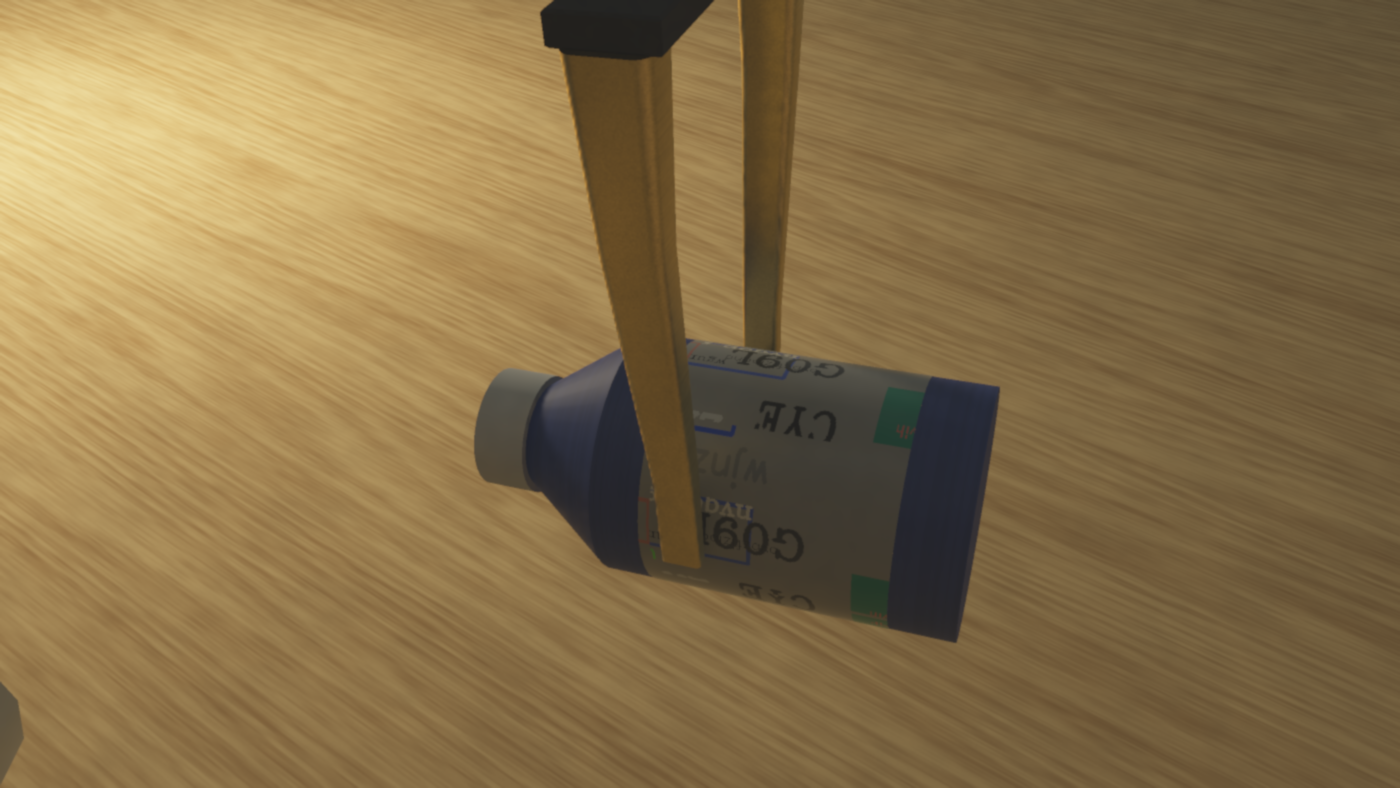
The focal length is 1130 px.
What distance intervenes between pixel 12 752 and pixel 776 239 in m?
0.33

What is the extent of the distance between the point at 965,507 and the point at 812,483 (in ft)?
0.10

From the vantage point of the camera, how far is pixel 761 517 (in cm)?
24.3

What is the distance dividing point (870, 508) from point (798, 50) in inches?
4.02

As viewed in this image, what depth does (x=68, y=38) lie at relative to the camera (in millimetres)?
1374

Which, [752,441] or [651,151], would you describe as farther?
[752,441]

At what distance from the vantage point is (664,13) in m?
0.16

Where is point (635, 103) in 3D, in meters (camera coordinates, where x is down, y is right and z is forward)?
(-0.043, -0.010, 0.167)

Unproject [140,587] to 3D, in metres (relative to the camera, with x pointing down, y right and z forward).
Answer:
(0.115, -0.334, 0.676)

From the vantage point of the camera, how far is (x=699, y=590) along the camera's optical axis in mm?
690

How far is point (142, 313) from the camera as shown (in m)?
0.91

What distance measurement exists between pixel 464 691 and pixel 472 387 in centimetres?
28.0

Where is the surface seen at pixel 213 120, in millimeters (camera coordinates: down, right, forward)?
(-290, -515, 1202)

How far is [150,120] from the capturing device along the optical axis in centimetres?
119.7

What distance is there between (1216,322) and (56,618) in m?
0.88

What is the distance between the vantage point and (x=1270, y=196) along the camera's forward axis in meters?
1.14

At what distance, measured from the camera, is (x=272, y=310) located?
3.010ft

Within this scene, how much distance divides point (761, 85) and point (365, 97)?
1113mm

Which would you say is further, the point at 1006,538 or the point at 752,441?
the point at 1006,538

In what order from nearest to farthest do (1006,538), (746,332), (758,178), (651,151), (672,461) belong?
(651,151)
(672,461)
(758,178)
(746,332)
(1006,538)

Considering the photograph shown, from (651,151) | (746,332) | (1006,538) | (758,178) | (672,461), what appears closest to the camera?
(651,151)

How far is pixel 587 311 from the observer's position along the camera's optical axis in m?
0.93
